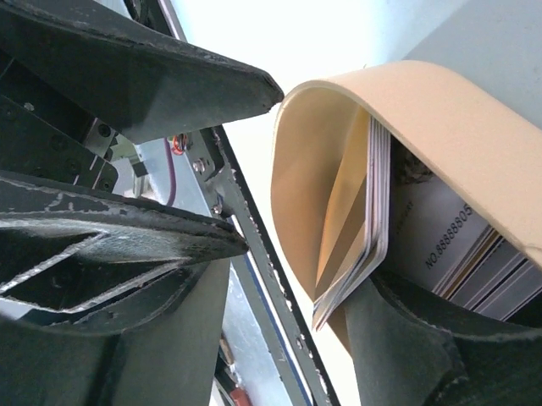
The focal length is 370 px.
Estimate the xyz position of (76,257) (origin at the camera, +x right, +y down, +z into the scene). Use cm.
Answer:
(-6.4, 1.8, 12.3)

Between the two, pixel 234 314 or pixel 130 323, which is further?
pixel 234 314

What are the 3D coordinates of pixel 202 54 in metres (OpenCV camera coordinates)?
(-0.021, -0.045, 0.111)

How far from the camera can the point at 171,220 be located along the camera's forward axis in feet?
0.297

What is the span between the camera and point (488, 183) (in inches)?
2.81

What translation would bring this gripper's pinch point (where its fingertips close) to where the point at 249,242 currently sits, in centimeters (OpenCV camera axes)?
(-2.6, 2.0, 19.9)

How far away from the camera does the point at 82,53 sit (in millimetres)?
115

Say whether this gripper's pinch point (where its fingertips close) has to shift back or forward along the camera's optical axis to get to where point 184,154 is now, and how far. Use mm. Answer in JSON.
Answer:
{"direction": "forward", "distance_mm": 283}

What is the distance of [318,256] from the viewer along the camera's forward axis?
166 millimetres

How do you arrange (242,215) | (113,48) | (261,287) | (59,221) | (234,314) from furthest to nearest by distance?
1. (234,314)
2. (261,287)
3. (242,215)
4. (113,48)
5. (59,221)

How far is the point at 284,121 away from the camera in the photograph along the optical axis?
0.126 meters

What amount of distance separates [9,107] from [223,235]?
9.3cm

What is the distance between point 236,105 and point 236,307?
1.360 ft

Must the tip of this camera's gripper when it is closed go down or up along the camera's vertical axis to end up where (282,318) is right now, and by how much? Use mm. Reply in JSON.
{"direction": "down", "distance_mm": 94}

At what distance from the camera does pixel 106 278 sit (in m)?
0.123

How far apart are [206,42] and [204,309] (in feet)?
0.742

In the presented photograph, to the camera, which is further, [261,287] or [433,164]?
[261,287]

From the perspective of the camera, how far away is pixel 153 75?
11.8 cm

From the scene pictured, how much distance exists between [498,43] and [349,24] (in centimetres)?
6.1

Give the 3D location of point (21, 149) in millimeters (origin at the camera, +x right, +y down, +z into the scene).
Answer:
(-86, -19, 130)

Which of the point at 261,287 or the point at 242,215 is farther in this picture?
the point at 261,287

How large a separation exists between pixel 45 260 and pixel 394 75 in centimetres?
11.1

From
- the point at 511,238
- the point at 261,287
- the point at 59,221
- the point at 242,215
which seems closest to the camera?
the point at 511,238

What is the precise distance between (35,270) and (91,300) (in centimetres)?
2.2

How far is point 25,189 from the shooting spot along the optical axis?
0.088 meters

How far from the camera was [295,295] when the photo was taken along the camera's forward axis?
0.984 feet

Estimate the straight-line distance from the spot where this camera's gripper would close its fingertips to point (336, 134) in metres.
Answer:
0.048
